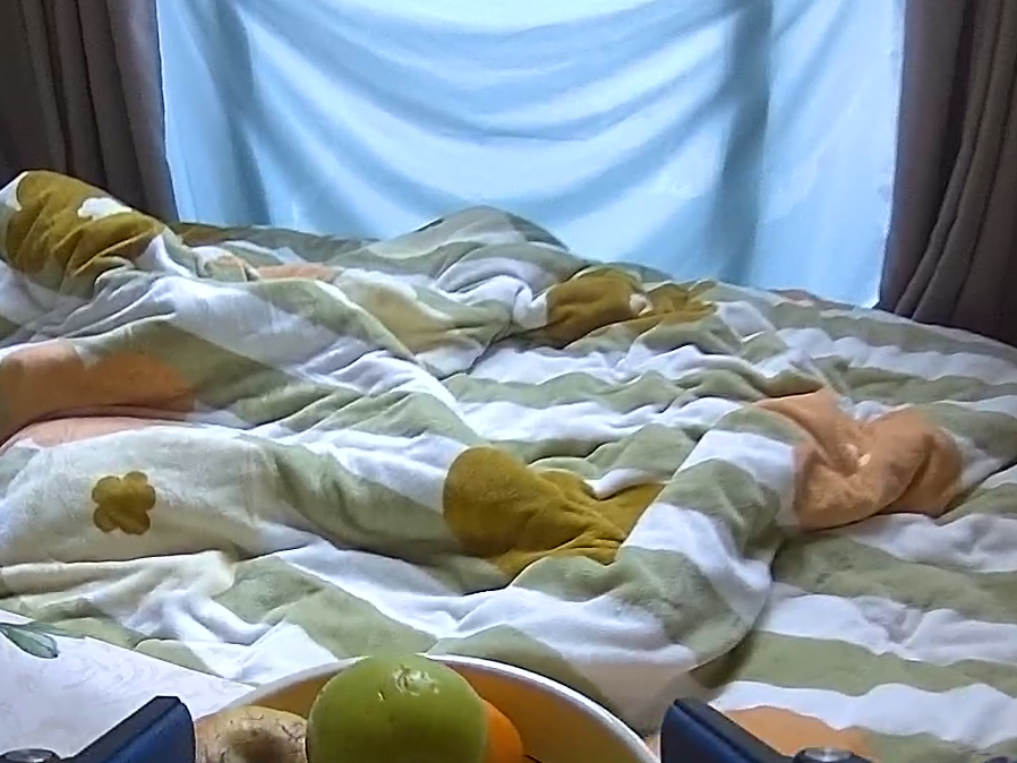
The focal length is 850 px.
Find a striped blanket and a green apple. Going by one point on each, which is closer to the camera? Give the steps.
Striped blanket: at (249, 454), depth: about 75.2 cm
Green apple: at (394, 725), depth: about 22.6 cm
Compare the depths: 22.6 < 75.2
Closer to the camera: green apple
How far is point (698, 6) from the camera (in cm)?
109.7
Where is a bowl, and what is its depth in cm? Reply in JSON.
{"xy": [577, 740], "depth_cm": 29.4}
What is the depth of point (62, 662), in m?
0.375
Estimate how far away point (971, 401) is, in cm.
81.1
